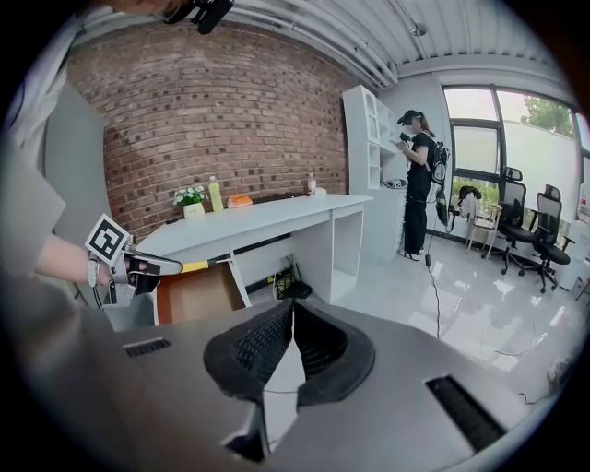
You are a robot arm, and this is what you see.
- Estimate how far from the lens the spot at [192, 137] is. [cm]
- Close to 65.1cm.
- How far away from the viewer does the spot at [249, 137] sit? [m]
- The camera is 0.858m from the spot at [249, 137].
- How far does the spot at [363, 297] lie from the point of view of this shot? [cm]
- It's about 96.3cm away.
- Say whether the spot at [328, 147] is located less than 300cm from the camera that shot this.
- Yep.
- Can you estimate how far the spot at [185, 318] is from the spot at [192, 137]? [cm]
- I'd say 97.8cm.
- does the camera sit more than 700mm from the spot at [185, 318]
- Nope.
